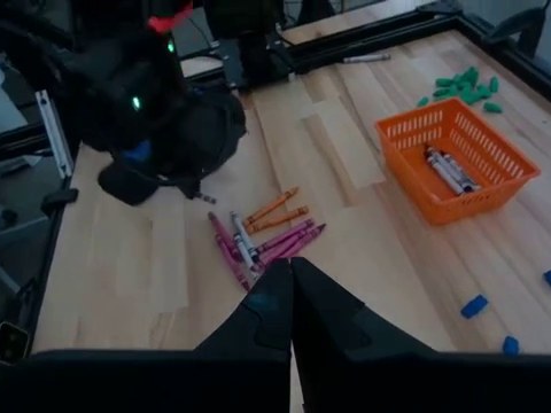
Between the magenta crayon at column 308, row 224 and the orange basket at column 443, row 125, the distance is 22.6 cm.
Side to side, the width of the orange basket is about 11.8 cm.
